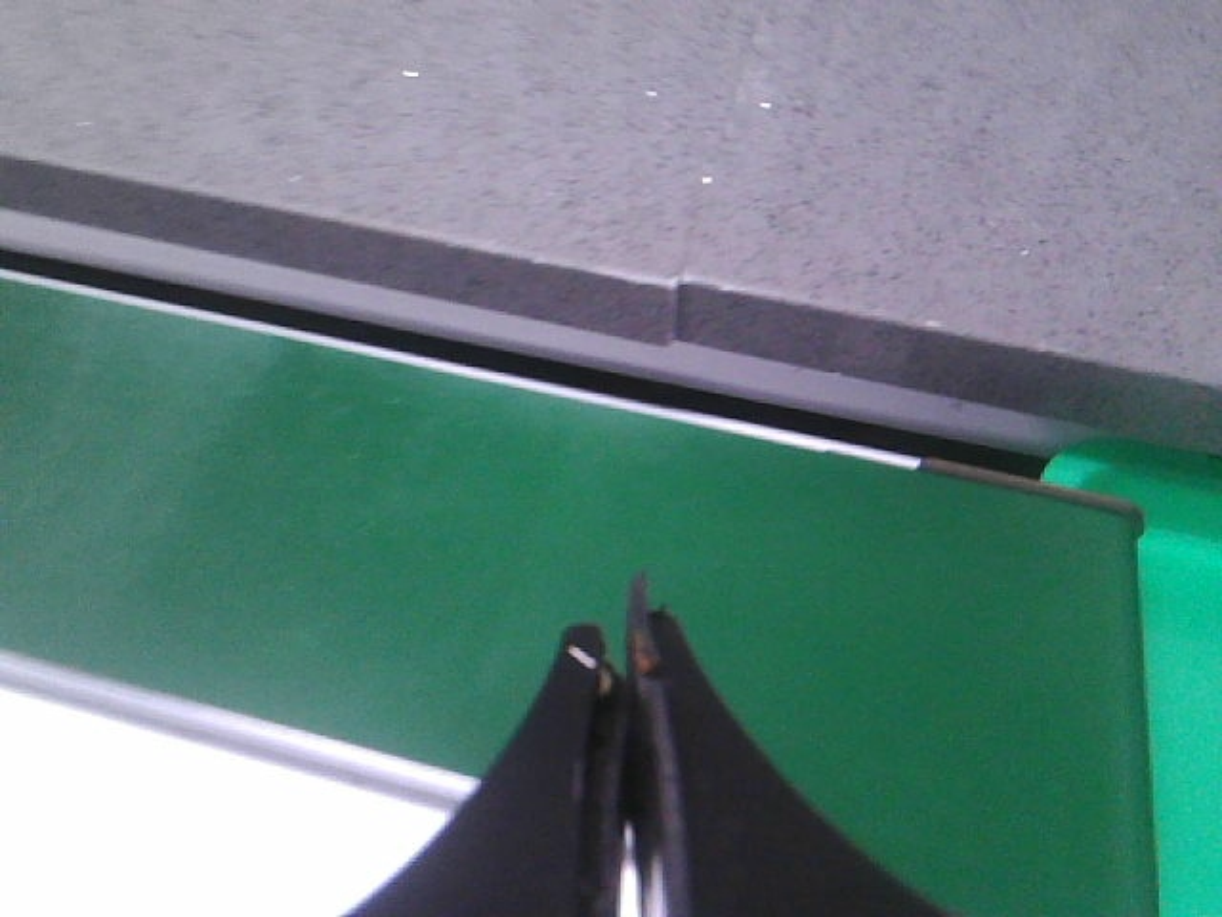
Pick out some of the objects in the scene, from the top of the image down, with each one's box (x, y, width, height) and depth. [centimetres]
1. gray stone slab: [678, 0, 544, 449], 40.1 cm
2. green board: [0, 281, 1155, 636], 32.6 cm
3. green board: [1046, 441, 176, 476], 40.1 cm

